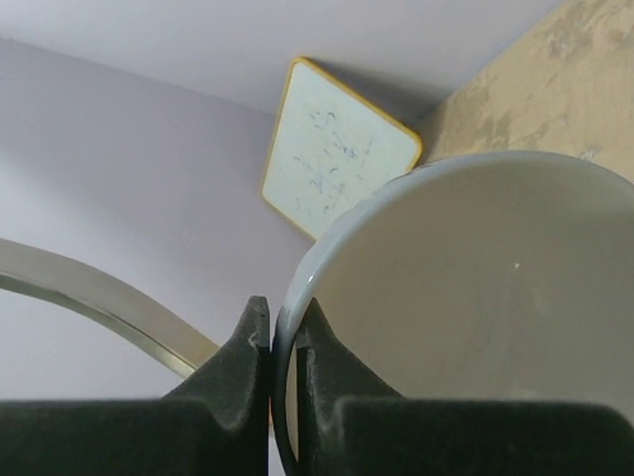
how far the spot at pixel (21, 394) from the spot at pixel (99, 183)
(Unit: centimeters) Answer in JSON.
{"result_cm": 37.9}

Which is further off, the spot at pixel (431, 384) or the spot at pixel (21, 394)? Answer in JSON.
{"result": "spot at pixel (21, 394)"}

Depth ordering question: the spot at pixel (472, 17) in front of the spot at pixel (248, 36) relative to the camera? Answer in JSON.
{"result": true}

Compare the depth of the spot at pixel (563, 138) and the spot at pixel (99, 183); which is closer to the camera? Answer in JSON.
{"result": "spot at pixel (563, 138)"}

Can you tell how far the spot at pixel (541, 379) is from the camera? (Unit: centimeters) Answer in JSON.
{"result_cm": 16.1}

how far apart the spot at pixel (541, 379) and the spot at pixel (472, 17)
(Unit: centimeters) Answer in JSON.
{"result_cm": 39.6}

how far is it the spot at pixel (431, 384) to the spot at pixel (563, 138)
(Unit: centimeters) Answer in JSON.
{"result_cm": 25.2}

